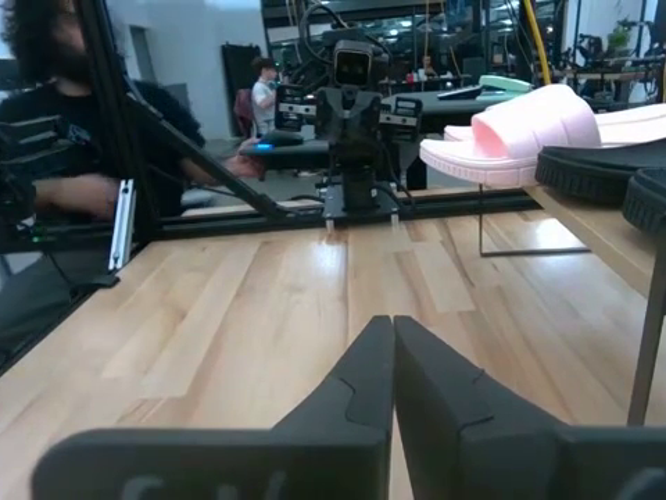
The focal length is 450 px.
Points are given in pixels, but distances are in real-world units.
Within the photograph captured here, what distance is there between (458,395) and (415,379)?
0.051 ft

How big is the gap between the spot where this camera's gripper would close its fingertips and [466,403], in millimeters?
46

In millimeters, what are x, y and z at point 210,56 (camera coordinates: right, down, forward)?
(-1417, -2245, 5255)

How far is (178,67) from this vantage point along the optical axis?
17.355 ft

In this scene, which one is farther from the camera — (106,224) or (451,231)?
(106,224)

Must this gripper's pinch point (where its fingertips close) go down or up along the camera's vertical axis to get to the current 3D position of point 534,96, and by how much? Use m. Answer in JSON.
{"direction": "up", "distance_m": 0.149}

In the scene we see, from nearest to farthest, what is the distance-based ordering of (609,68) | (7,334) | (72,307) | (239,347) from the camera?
1. (239,347)
2. (7,334)
3. (72,307)
4. (609,68)

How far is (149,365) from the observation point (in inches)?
16.95

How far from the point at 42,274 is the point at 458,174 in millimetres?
626

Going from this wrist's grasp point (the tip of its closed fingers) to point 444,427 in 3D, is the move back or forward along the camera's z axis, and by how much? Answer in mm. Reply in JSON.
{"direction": "back", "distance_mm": 42}

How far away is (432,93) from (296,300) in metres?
0.943

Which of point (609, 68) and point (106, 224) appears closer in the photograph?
point (106, 224)

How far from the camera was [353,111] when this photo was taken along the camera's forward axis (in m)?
0.549

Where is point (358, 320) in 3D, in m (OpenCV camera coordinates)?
(0.027, 0.073, 0.467)

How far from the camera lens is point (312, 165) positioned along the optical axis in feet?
3.845

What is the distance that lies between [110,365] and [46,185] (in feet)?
1.660

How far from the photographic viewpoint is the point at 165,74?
17.423 feet

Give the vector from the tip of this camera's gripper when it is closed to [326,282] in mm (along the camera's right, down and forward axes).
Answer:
(-23, 21, 448)

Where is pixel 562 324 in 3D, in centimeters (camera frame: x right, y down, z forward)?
(22.0, 7.1, 41.7)

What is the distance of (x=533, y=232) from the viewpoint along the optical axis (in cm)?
63.7

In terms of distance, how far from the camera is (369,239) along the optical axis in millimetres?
679

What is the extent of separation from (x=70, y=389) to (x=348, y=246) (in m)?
0.386

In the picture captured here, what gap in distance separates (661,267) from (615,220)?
0.087m

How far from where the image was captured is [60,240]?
2.591 ft

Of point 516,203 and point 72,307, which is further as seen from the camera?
point 516,203

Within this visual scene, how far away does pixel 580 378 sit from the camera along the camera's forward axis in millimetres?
346

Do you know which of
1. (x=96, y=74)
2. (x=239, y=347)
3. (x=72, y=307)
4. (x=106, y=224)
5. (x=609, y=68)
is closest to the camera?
(x=239, y=347)
